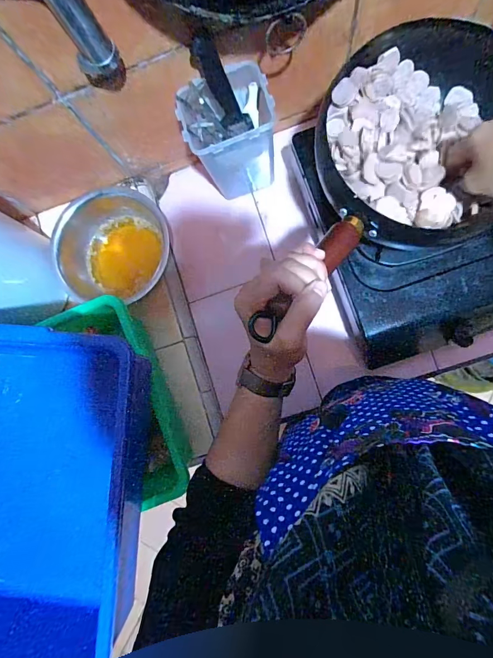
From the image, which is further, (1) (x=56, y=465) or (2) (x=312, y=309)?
(1) (x=56, y=465)

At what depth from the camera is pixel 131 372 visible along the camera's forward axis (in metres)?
0.59

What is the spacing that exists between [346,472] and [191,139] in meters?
0.47

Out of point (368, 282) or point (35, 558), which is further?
point (35, 558)

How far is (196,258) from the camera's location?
678 mm

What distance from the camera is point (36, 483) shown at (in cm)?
58.3

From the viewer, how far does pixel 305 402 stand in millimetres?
608

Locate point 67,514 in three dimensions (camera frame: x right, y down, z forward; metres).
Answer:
(-0.308, 0.321, 0.616)

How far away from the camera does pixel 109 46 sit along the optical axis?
1.323ft

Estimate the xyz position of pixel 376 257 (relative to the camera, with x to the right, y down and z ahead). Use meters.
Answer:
(0.188, -0.103, 0.497)

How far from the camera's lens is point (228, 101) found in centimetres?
50.7

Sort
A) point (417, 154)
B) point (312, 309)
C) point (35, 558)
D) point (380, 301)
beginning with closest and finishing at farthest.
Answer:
point (312, 309) < point (417, 154) < point (380, 301) < point (35, 558)

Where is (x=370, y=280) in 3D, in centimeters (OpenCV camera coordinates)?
(18.3, -7.1, 50.8)

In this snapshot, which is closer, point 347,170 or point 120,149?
point 347,170

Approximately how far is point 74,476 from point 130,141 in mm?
579

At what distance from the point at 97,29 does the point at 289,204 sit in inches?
15.96

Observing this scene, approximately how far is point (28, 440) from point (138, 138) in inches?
20.30

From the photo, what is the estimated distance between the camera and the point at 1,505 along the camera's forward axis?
1.781 feet

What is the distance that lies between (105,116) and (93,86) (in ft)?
0.16

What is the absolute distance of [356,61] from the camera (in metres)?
0.41

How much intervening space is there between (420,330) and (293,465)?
0.33 meters

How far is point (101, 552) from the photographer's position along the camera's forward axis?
0.62m

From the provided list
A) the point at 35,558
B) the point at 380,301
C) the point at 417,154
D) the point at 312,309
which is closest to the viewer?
the point at 312,309
